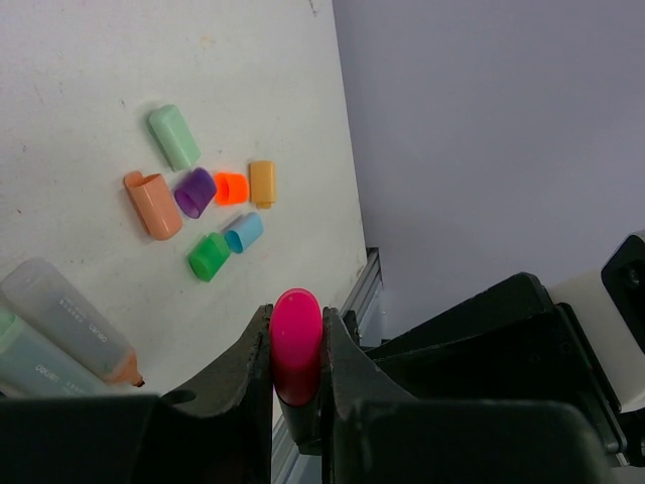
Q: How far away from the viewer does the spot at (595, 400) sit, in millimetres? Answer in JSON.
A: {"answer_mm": 161}
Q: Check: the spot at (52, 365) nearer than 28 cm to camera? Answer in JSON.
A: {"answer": true}
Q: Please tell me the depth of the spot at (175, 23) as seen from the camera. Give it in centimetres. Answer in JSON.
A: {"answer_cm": 28.6}
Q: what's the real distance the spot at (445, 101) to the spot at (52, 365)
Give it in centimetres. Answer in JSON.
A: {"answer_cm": 63.3}
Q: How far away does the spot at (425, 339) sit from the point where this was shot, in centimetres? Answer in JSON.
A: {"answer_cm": 18.9}
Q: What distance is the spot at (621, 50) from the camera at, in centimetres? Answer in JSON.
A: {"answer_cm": 54.2}
